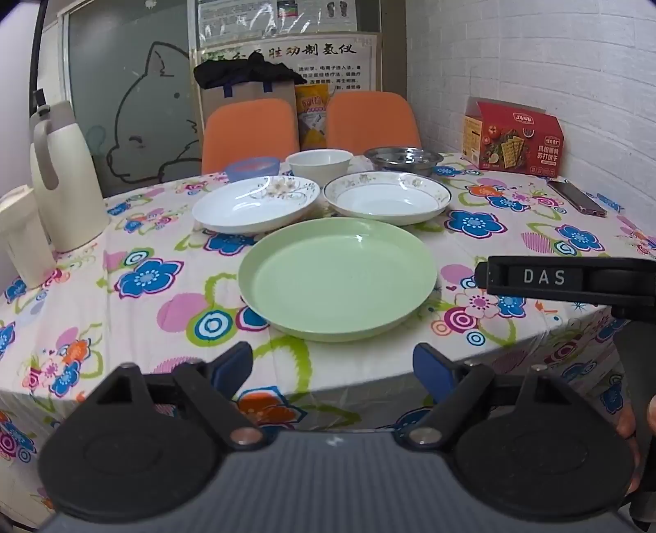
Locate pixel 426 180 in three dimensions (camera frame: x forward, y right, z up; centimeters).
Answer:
(43.5, 13.2, 14.0)

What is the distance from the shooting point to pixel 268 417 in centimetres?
19.7

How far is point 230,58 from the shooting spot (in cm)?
115.1

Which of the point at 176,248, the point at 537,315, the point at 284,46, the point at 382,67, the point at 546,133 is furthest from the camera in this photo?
the point at 382,67

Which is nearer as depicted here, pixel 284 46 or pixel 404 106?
pixel 404 106

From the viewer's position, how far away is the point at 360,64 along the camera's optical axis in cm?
127.3

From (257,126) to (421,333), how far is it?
98.6 centimetres

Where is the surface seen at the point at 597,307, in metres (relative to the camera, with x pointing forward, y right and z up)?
(0.230, 0.267, -0.036)

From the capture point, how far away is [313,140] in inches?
52.16

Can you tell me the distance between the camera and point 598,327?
24.6cm

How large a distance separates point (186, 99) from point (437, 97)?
1.221 m

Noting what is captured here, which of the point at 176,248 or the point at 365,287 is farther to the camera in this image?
the point at 176,248

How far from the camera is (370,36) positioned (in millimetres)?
1176

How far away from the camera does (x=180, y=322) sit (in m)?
0.240

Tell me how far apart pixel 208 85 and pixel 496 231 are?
1298 mm

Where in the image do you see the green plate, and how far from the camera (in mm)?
(338,278), 285 mm

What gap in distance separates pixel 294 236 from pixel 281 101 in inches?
33.35

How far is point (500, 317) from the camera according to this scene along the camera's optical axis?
23.1 centimetres
